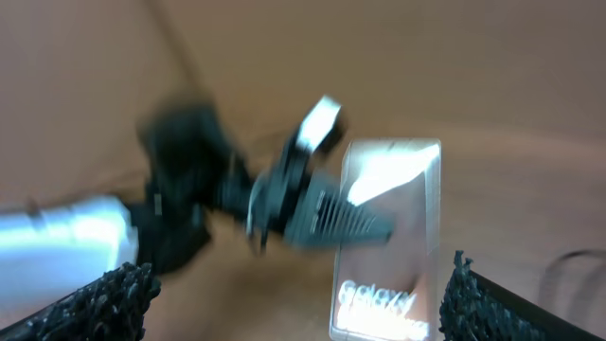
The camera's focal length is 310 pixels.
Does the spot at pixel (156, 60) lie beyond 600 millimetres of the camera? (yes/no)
Yes

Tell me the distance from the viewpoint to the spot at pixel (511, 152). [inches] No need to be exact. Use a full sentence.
In this image, the depth of the spot at pixel (511, 152) is roughly 21 inches.

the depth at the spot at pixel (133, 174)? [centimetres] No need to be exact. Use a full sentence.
From where the picture was taken, the spot at pixel (133, 174) is about 80 centimetres away.

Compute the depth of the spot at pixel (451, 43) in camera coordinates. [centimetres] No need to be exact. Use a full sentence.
The spot at pixel (451, 43) is at a depth of 52 centimetres.

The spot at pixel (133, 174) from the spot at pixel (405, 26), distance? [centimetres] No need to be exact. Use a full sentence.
A string stretched from the spot at pixel (133, 174) to the spot at pixel (405, 26) would measure 72 centimetres.

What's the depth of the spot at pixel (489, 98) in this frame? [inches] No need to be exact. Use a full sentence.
From where the picture was taken, the spot at pixel (489, 98) is about 22 inches away.

